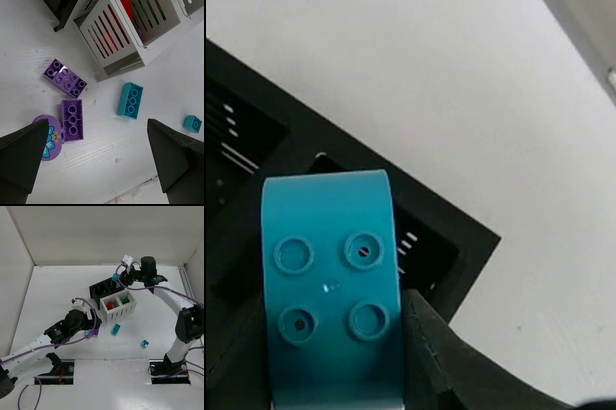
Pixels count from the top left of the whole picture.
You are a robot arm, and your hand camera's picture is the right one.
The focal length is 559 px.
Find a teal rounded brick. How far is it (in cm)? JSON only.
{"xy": [329, 292], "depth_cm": 13.1}
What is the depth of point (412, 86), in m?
0.41
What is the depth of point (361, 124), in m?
0.40
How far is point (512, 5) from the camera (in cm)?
44.9
